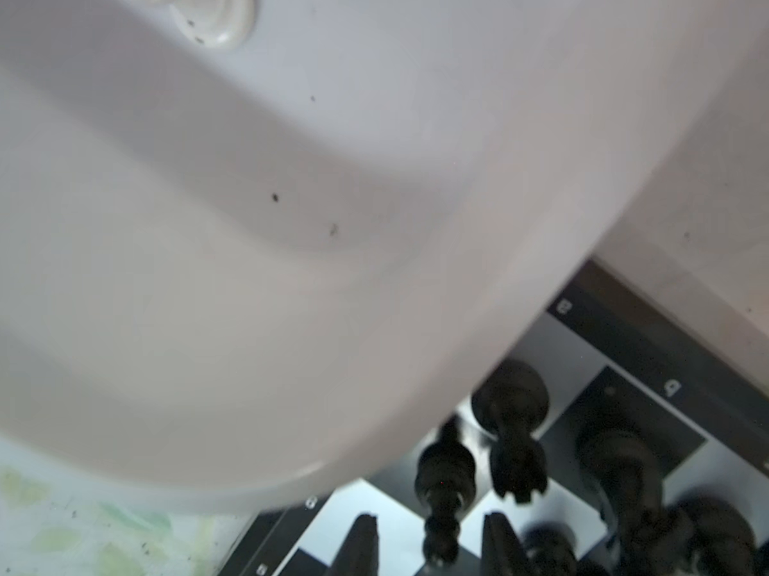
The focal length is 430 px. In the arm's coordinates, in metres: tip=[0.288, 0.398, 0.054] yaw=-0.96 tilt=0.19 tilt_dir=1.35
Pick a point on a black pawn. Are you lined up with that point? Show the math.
Black pawn: pixel (447, 462)
Spot straight below the gripper: (430, 503)
Error right in the picture ≈ 0.004 m
Error up in the picture ≈ 0.004 m
Picture right, in the arm's axes = (cos(yaw), sin(yaw)) = (cos(-0.96), sin(-0.96)) = (0.574, -0.819)
Picture up, in the arm's axes = (-sin(yaw), cos(yaw)) = (0.819, 0.574)
Move = error right · picture right + error up · picture up = 0.004 · (0.574, -0.819) + 0.004 · (0.819, 0.574) = (0.006, -0.001) m
Goal = tip + move = (0.288, 0.398) + (0.006, -0.001) = (0.294, 0.397) m
Distance to move = √(0.006² + (-0.001)²) = 0.006 m
Lined up (within 0.02 m)? 0.006 < 0.02, so yes
